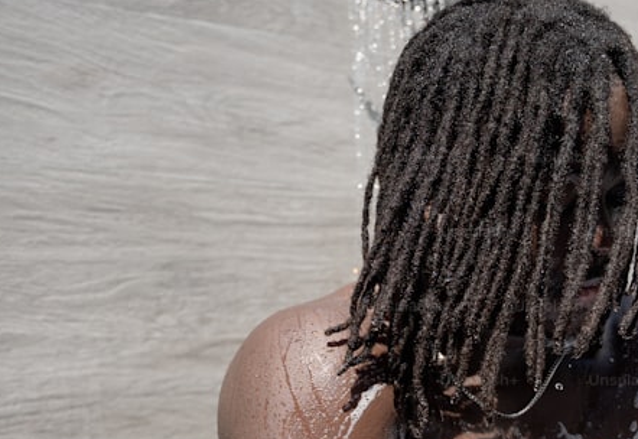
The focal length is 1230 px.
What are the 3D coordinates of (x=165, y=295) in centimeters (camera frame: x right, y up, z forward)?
(-22, -11, 178)

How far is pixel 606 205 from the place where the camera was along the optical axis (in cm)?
100

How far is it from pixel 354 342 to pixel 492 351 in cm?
11

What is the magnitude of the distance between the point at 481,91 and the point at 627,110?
120mm

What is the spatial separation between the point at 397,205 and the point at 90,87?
84 cm

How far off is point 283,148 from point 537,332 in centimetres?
97

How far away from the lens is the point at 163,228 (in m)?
1.79

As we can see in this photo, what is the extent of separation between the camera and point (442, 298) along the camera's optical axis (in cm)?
100

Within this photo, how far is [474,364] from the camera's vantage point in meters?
1.01

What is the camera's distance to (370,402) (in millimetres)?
996

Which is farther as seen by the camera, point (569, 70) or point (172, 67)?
point (172, 67)

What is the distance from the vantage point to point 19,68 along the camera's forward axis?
1716 millimetres

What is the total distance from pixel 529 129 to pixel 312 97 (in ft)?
3.19

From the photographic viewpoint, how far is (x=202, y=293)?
1.81 metres

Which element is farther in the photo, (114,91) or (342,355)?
(114,91)

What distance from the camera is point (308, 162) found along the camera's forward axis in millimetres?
1922

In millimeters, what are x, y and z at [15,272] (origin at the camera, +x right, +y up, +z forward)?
(-401, -72, 1684)

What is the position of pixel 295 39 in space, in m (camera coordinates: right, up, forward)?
(-0.03, 0.27, 1.93)

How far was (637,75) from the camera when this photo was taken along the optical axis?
1.01m

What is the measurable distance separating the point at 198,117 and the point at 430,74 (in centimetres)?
84
